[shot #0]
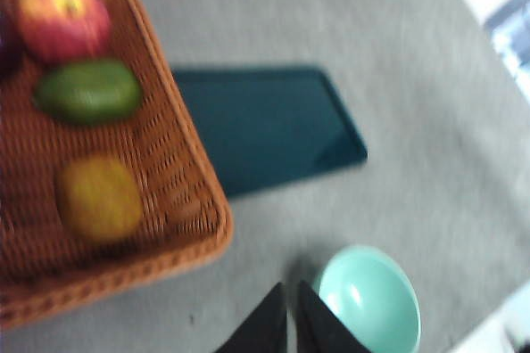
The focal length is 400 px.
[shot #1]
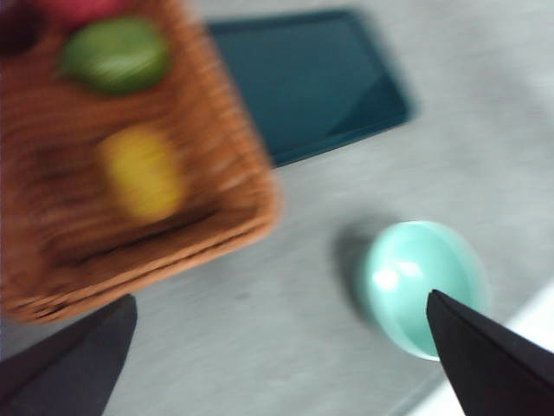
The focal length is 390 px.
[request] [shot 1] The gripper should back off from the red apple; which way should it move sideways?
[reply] Right
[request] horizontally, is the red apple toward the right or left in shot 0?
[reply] Left
